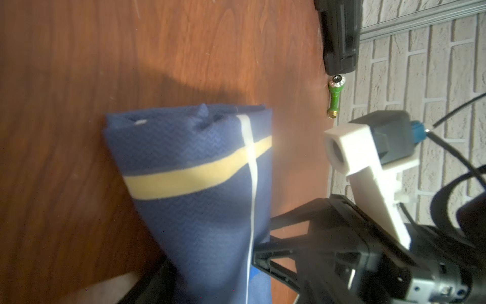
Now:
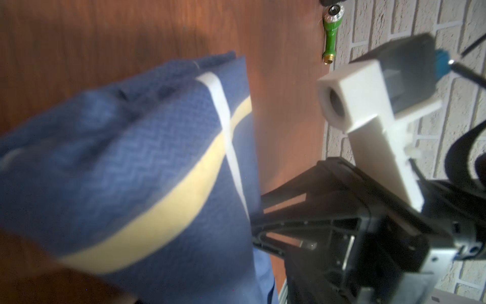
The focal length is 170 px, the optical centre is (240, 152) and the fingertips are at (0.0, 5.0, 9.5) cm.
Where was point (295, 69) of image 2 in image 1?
[304, 117]
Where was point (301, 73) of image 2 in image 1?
[309, 120]
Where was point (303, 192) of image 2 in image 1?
[307, 220]
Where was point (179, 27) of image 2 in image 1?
[238, 83]
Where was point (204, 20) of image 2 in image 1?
[251, 81]
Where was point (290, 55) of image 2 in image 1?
[301, 106]
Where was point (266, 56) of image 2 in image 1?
[284, 103]
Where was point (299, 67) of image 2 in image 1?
[307, 116]
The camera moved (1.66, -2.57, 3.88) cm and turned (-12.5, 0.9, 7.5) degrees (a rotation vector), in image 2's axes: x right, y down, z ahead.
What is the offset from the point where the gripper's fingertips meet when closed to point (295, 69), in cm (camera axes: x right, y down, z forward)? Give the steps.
In image 1: (304, 117)
Lens distortion: small
With the camera's turn undone = (304, 117) rotated by (12.5, -0.9, -7.5) degrees = (298, 67)
Parallax in x = 298 − 295 = 3 px, too small to triangulate
Depth ≈ 23.0 cm
Right of the camera ≈ 7.4 cm
Down from the camera ≈ -10.5 cm
Offset = (right, down, depth) − fingertips = (7.4, -10.5, 23.0) − (0.0, 5.0, 9.5) = (7.4, -15.5, 13.5) cm
Is that point where the fingertips would close? no
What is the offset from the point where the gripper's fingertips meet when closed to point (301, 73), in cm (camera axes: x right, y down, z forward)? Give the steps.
In image 1: (309, 120)
Lens distortion: small
With the camera's turn undone = (309, 120) rotated by (12.5, -0.9, -7.5) degrees = (303, 70)
Parallax in y = 70 − 73 = -3 px, too small to triangulate
Depth ≈ 25.6 cm
Right of the camera ≈ 9.2 cm
Down from the camera ≈ -11.2 cm
Offset = (right, down, depth) − fingertips = (9.2, -11.2, 25.6) − (0.0, 5.0, 9.5) = (9.2, -16.2, 16.1) cm
Is that point where the fingertips would close? no
